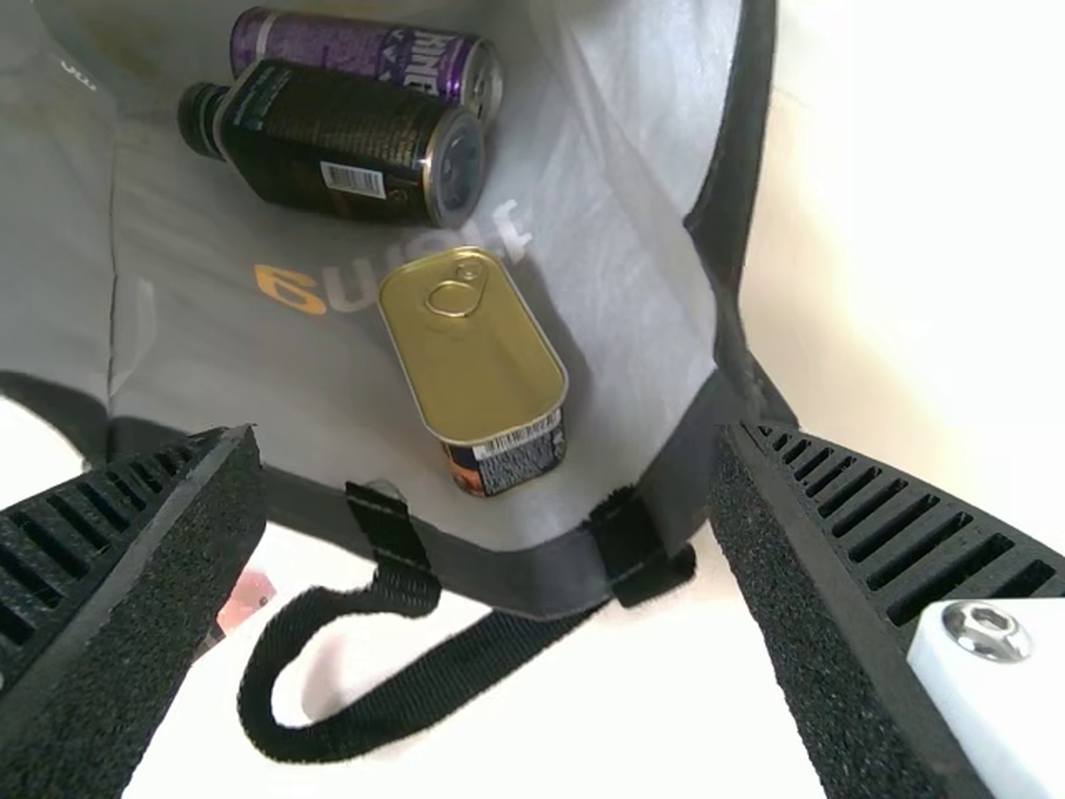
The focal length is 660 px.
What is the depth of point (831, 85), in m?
0.35
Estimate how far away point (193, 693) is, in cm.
25.8
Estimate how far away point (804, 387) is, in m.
0.29
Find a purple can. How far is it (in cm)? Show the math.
Location: (330, 47)
Edges: (231, 32), (501, 82)
Apparent size = √((501 − 231)² + (82 − 32)²) = 275 px
Physical size ≈ 15.3 cm
Depth = focal length × physical size ÷ apparent size = 660 × 15.3 ÷ 275 = 36.7 cm
